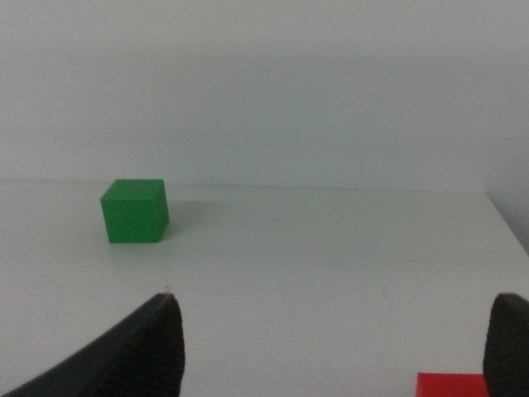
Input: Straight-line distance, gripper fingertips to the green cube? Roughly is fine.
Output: around 43 centimetres
